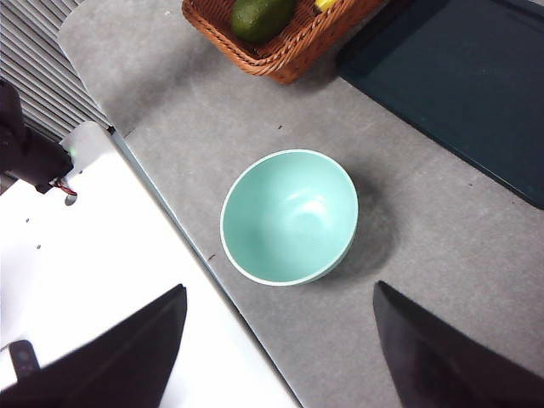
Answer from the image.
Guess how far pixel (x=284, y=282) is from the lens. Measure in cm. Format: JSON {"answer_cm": 29.6}
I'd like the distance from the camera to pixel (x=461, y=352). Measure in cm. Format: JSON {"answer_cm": 7.9}
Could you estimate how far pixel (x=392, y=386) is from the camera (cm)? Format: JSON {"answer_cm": 29.6}
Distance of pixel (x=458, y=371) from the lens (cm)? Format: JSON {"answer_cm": 7.4}
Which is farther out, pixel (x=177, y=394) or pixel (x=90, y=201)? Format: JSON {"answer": "pixel (x=90, y=201)"}
